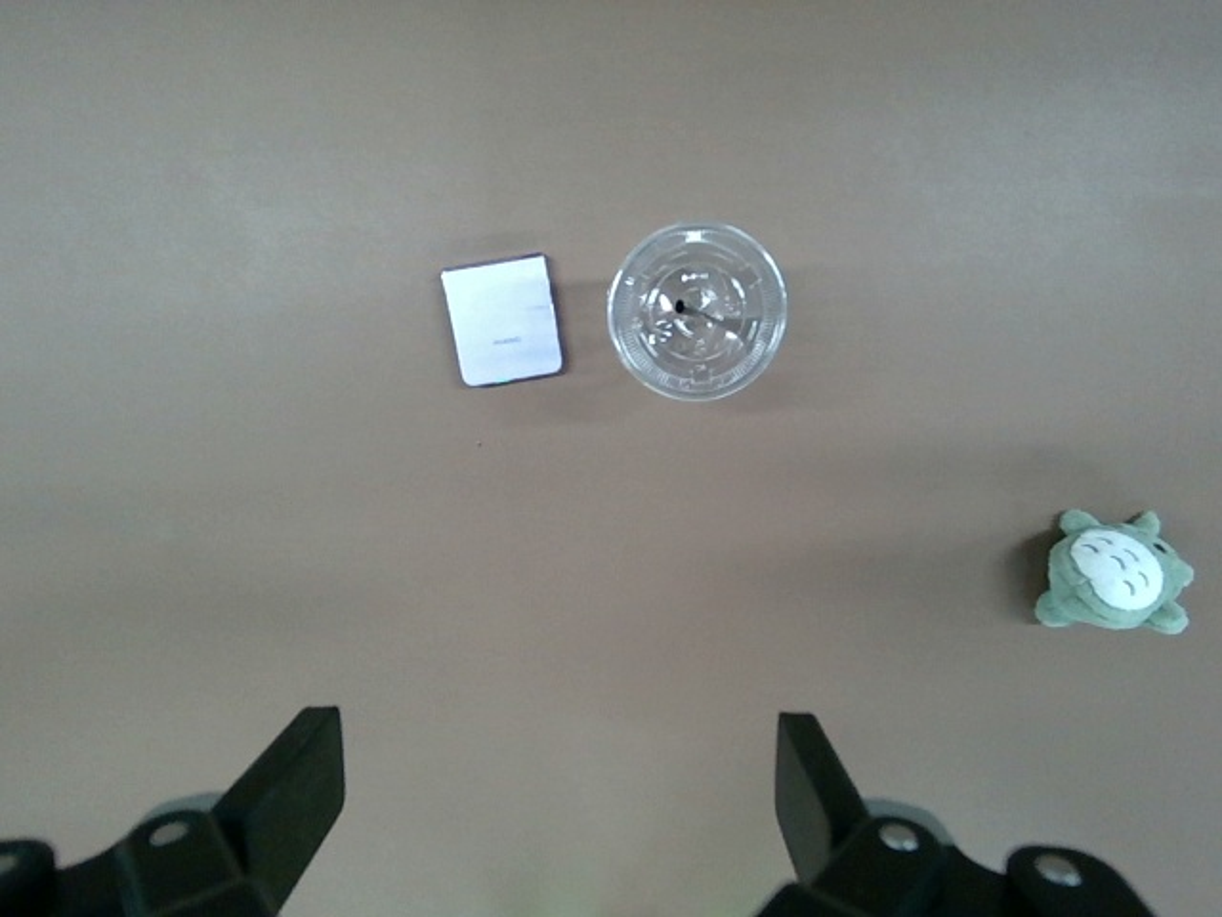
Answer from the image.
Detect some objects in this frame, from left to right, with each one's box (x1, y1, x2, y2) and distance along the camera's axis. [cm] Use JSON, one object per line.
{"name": "white square box", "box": [441, 254, 563, 386], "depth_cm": 53.6}
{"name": "clear glass bowl", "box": [607, 224, 787, 401], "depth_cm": 40.9}
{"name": "green plush toy", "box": [1035, 510, 1193, 634], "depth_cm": 52.5}

